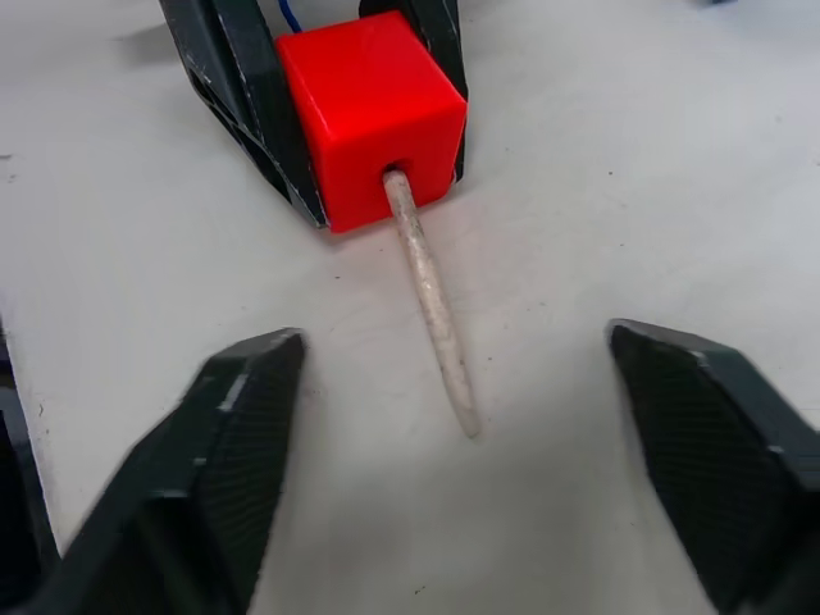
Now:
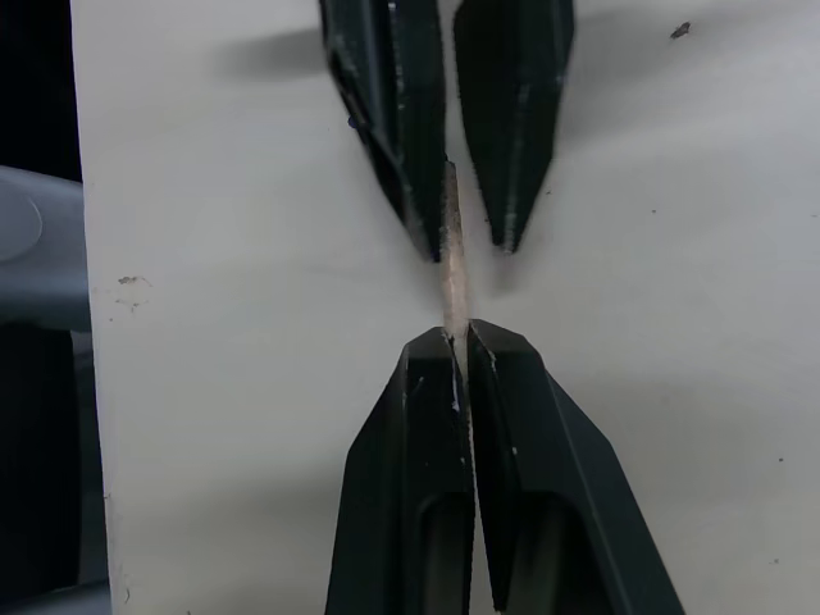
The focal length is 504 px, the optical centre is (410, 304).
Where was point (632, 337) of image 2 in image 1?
[538, 183]
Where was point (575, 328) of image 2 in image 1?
[488, 187]
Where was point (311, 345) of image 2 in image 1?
[254, 261]
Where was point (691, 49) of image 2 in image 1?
out of view
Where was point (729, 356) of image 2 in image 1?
[621, 180]
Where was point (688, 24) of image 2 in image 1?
out of view
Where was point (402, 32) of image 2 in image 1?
moved
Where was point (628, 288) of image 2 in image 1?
[524, 147]
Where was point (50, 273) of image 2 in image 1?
out of view
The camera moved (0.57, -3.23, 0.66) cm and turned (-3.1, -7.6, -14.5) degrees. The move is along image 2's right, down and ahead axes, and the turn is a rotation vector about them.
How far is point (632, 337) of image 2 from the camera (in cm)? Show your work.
In image 1: (538, 183)
Lens distortion: small
Without the rotation = (538, 183) rotated by (3.1, 7.6, 14.5) degrees = (646, 195)
Disparity in y = 195 - 337 = -142 px
Pixels from centre = 195 - 304 = -109 px
Depth = (focal length * move down - pixels from centre * move ahead) / disparity = (504 * (-3.23) - (-109) * 0.66) / (-142) = (-1627.92 - (-71.94)) / (-142) = -1555.98 / (-142) = 11.0 cm
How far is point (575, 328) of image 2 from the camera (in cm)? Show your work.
In image 1: (488, 187)
Lens distortion: small
Without the rotation = (488, 187) rotated by (3.1, 7.6, 14.5) degrees = (591, 187)
Disparity in y = 187 - 328 = -141 px
Pixels from centre = 187 - 304 = -117 px
Depth = (focal length * move down - pixels from centre * move ahead) / disparity = (504 * (-3.23) - (-117) * 0.66) / (-141) = (-1627.92 - (-77.22)) / (-141) = -1550.7 / (-141) = 11.0 cm
